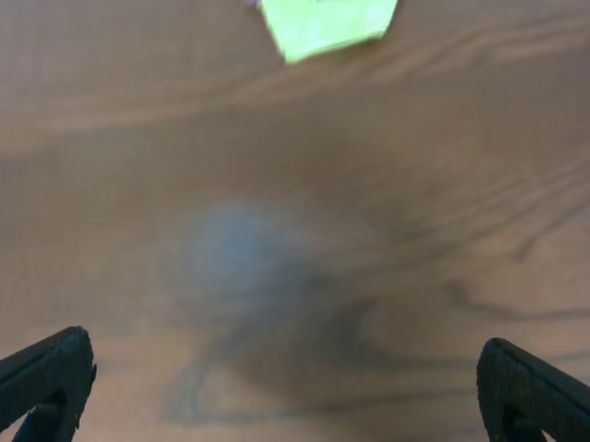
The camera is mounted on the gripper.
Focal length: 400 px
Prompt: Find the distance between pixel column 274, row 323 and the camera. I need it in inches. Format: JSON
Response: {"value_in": 9.3}

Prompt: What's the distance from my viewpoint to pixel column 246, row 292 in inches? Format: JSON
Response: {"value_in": 9.7}

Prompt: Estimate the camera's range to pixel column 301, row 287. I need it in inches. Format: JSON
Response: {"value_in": 9.8}

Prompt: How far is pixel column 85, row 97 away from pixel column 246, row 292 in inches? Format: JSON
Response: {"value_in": 8.8}

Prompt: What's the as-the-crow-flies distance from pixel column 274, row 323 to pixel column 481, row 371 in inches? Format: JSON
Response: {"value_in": 6.0}

